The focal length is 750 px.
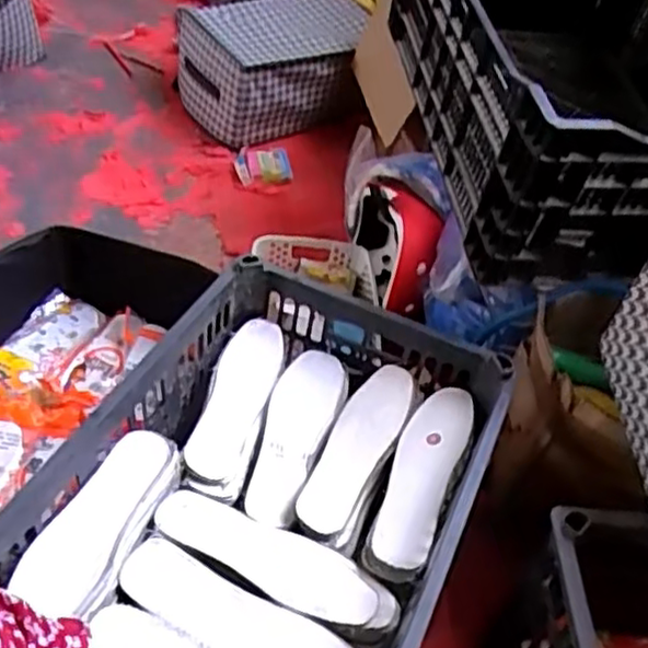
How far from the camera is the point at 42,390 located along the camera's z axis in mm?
988

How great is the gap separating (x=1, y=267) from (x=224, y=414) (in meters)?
0.392

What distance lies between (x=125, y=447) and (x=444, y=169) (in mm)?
548

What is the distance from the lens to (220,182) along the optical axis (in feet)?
4.771

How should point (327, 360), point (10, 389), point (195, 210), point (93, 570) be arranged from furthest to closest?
point (195, 210) → point (10, 389) → point (327, 360) → point (93, 570)

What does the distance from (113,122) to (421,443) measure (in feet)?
3.532

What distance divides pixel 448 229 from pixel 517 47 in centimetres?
40.7

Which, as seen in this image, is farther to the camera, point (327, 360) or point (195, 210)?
point (195, 210)

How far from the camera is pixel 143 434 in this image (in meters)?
0.740

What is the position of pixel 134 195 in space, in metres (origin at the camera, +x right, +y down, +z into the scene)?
(-0.368, -0.249, 1.461)

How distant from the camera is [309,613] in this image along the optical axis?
25.88 inches

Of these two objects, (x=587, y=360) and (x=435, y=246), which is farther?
(x=435, y=246)

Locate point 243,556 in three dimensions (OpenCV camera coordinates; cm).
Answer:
(-7.5, 21.7, 69.6)

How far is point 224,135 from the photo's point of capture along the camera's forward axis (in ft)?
5.069

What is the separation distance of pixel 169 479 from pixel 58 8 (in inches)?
66.01

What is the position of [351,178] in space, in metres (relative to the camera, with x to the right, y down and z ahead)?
(0.046, -0.241, 1.257)

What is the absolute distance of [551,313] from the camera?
0.943 meters

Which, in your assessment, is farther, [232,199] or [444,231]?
[232,199]

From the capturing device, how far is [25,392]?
3.239 ft

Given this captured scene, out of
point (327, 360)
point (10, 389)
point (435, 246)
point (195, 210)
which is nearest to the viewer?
point (327, 360)

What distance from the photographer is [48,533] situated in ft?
2.136

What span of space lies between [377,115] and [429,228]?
0.324 m

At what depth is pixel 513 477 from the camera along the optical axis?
35.64 inches
